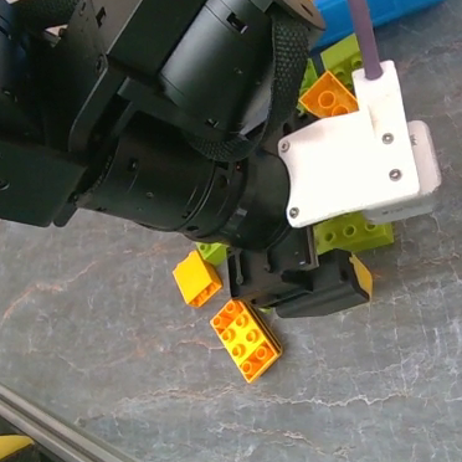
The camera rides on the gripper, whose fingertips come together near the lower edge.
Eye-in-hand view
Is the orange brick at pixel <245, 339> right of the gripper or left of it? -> The answer is left.
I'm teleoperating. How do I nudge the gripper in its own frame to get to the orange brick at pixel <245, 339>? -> You'd move 1.0 inches left, 5.1 inches down and 9.3 inches forward.
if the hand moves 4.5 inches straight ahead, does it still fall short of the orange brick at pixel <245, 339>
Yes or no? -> Yes
